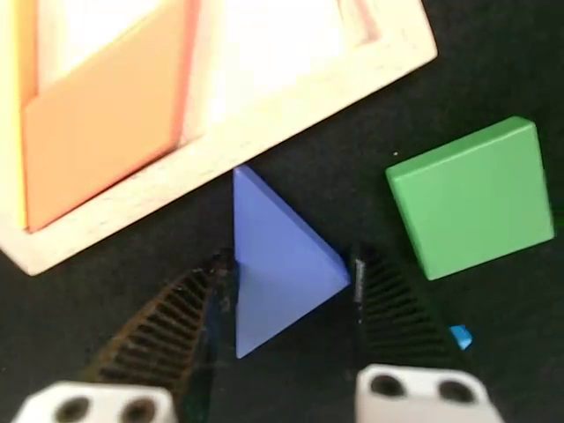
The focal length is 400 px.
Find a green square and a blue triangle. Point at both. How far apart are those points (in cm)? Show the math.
Green square: pixel (471, 197), depth ≈ 10.6 cm
Blue triangle: pixel (291, 272), depth ≈ 11.9 cm
Difference across the image ≈ 5.2 cm
Depth difference = 11.9 − 10.6 = 1.3 cm
Distance = √(difference across the image² + depth difference²) = √(5.2² + 1.3²) = 5.4 cm
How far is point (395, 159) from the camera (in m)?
0.109
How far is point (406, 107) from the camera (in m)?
0.103
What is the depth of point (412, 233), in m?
0.112
